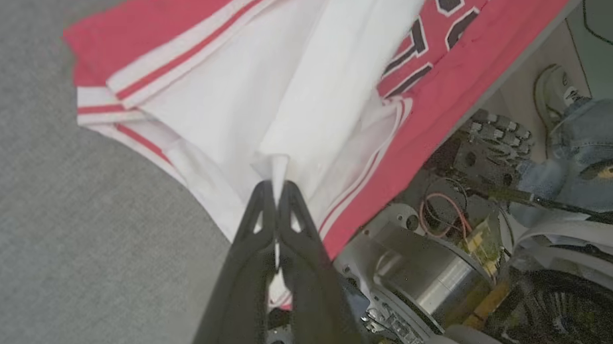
From the lens, the surface at 378,256 is about 48.1 centimetres away.
From the lens, the surface at 92,128 is about 14.4 centimetres away.
From the lens, the surface at 442,221 is about 57.1 centimetres away.
